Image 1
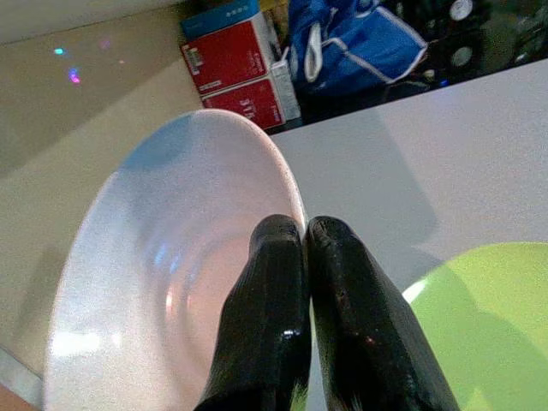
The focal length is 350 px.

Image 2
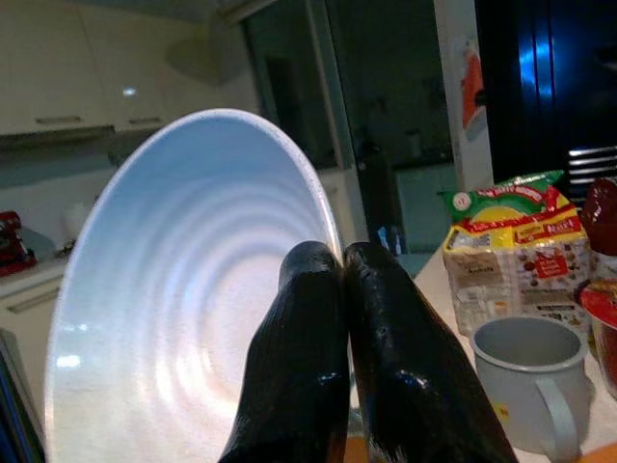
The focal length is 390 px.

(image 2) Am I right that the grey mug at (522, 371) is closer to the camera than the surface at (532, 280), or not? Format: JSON {"estimate": true}
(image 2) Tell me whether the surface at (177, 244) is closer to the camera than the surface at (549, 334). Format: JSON {"estimate": true}
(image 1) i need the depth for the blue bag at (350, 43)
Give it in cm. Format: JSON {"estimate_cm": 68.0}
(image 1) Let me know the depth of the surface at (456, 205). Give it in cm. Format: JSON {"estimate_cm": 34.1}
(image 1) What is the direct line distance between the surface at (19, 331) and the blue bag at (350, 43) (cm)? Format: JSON {"estimate_cm": 68.3}
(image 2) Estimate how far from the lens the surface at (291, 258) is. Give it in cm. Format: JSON {"estimate_cm": 8.5}
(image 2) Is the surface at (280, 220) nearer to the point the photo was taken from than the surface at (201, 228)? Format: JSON {"estimate": true}
